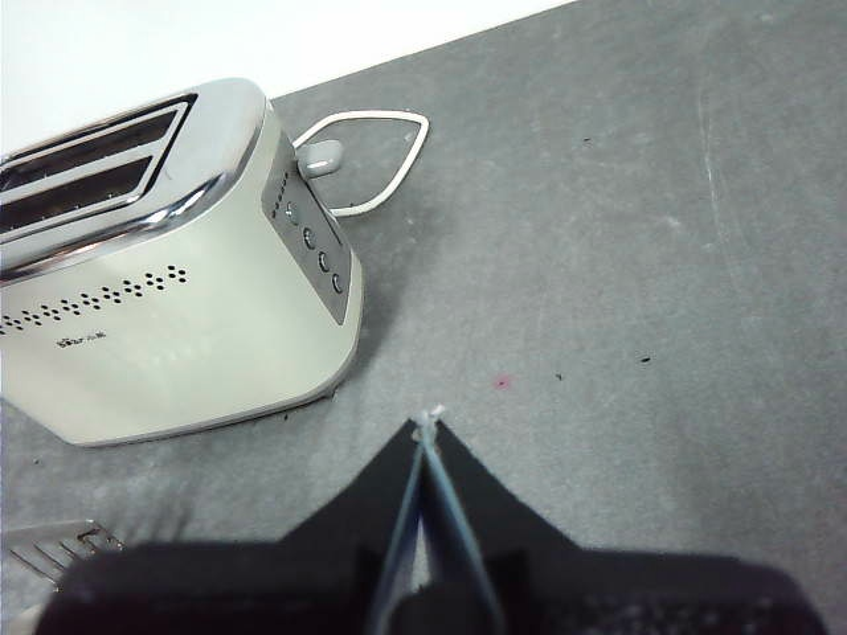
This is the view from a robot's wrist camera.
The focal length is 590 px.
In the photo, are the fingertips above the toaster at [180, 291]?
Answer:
no
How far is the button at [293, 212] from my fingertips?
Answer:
around 25.8 cm
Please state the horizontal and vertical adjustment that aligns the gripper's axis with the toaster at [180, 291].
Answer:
left: 13.6 cm / down: 3.2 cm
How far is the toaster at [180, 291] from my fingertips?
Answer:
around 23.6 cm
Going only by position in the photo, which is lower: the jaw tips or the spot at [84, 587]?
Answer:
the spot at [84, 587]
